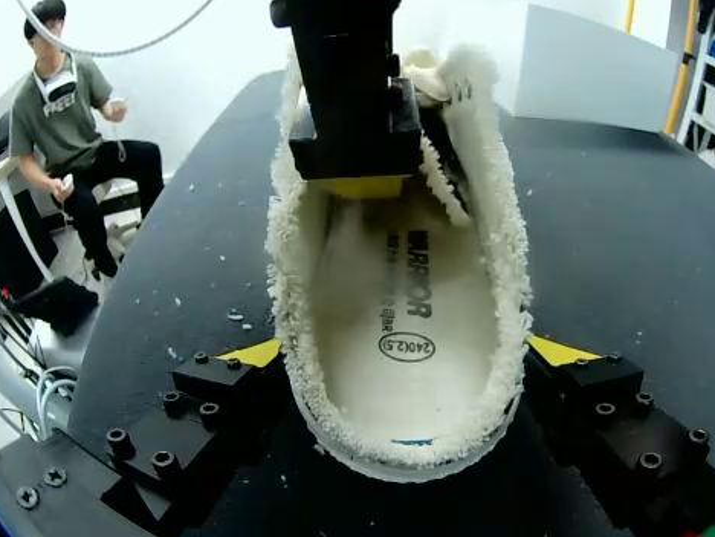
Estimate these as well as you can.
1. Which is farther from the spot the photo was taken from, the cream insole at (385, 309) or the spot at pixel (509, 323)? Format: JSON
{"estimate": "cream insole at (385, 309)"}
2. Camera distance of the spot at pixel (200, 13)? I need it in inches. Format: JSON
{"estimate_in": 41}
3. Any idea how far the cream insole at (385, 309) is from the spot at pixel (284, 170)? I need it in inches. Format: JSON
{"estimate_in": 2}
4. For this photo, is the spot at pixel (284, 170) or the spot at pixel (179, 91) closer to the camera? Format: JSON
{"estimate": "spot at pixel (284, 170)"}
